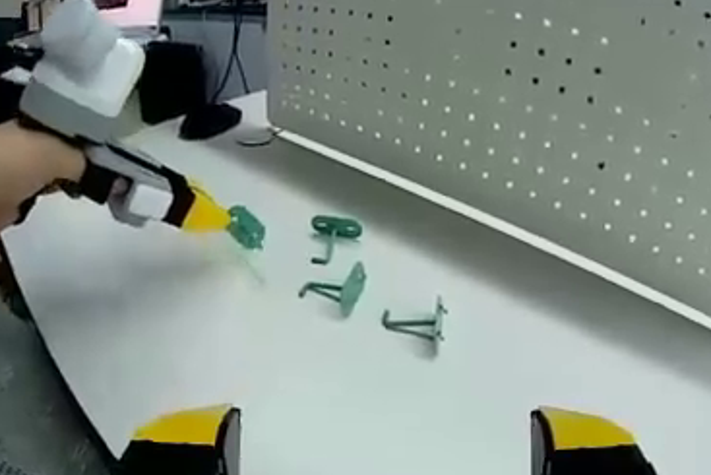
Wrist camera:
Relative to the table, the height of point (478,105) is 11.6 cm.
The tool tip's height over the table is 10.3 cm.
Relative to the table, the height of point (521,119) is 11.5 cm.
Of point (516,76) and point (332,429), point (516,76) is higher.
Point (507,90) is 13.7 cm above the table.
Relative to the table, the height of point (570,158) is 9.7 cm.
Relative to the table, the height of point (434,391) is 0.0 cm.
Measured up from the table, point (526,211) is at 3.0 cm.
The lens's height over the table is 21.8 cm.
